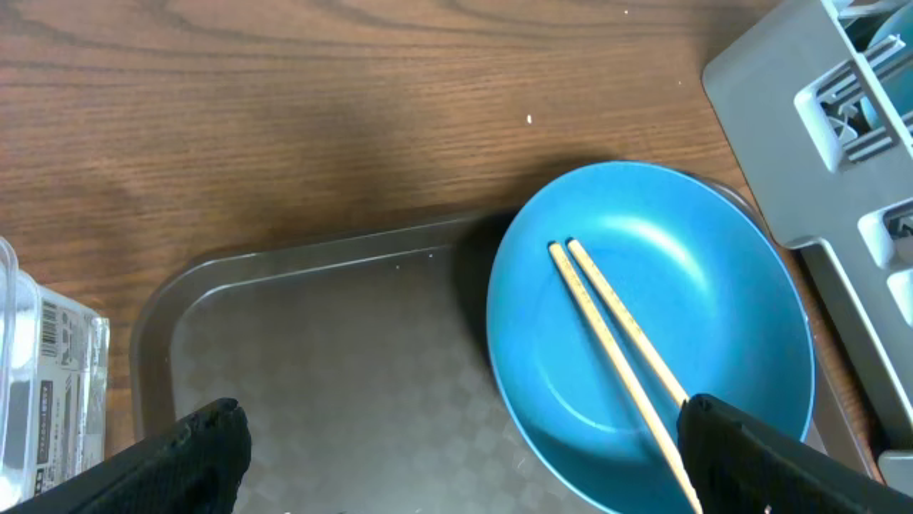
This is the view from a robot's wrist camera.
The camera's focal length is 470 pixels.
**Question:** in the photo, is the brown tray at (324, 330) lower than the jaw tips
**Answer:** no

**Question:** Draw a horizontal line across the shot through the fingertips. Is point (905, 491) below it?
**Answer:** yes

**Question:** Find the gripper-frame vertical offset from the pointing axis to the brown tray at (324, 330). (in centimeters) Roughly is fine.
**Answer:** down by 8 cm

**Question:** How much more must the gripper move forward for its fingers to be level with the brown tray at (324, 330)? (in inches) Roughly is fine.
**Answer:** 6 in

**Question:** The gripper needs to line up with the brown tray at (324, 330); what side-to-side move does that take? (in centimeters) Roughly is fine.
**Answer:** left by 8 cm

